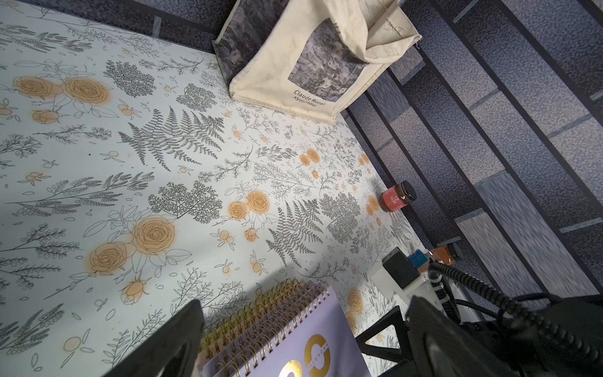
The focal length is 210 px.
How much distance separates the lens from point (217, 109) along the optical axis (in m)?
0.392

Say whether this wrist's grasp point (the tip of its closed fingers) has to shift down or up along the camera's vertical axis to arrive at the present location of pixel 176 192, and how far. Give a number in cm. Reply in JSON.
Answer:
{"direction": "up", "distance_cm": 4.4}

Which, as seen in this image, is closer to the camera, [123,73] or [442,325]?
[442,325]

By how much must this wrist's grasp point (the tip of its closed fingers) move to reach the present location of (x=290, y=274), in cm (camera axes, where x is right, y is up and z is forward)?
(-2.2, -7.4, 22.8)

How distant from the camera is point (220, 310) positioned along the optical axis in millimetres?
244

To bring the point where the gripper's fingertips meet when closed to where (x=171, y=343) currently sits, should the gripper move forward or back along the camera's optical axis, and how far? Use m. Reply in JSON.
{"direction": "back", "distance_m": 0.019}

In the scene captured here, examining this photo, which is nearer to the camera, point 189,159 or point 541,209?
point 189,159

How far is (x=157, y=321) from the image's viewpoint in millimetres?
206

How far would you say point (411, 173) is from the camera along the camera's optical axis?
2.330 feet

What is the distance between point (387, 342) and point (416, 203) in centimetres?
45.9

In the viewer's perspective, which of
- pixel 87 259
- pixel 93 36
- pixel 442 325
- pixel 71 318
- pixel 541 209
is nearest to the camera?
pixel 442 325

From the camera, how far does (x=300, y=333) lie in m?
0.229

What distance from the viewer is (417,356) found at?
87mm

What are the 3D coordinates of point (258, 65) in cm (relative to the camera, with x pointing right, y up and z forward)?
(-8.8, 21.8, 40.6)

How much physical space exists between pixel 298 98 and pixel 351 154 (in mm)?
243

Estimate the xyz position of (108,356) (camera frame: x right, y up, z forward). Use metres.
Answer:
(-0.166, -0.133, 0.178)

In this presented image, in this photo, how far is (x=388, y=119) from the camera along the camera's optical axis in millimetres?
722

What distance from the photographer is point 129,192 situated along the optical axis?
243 millimetres

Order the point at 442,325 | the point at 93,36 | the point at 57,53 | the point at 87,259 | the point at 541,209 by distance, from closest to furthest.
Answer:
the point at 442,325, the point at 87,259, the point at 57,53, the point at 93,36, the point at 541,209

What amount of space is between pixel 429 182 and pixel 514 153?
207mm

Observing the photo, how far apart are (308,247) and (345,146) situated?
38.1 centimetres

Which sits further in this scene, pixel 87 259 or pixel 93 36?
pixel 93 36

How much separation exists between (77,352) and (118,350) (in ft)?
0.086

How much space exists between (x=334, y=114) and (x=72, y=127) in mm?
573

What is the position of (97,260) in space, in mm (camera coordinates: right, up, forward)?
(-197, -65, 201)

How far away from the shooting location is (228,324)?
0.231 metres

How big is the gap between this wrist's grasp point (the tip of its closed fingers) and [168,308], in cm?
19.6
